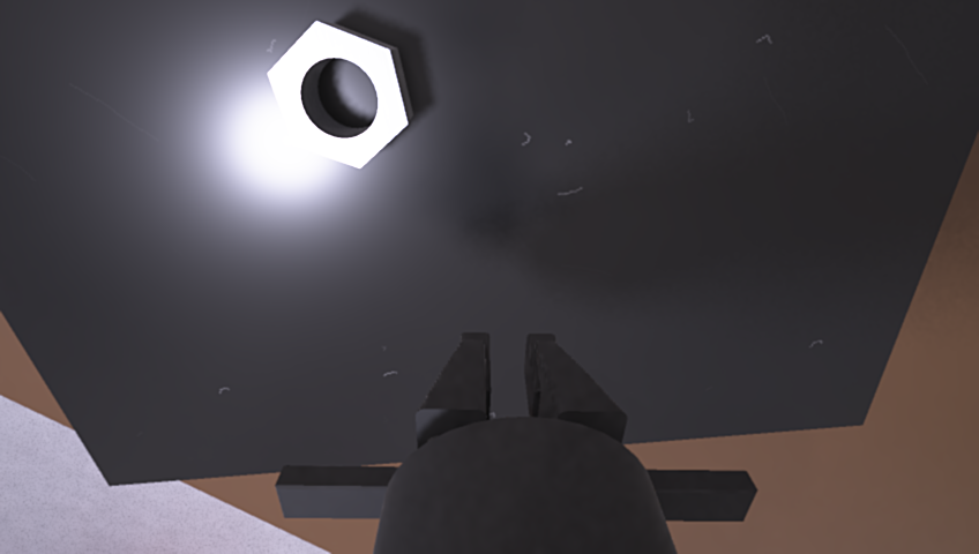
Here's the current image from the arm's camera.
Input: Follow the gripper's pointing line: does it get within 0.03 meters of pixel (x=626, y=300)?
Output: no
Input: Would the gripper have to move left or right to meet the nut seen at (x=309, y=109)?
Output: left
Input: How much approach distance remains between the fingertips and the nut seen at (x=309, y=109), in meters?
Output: 0.045 meters
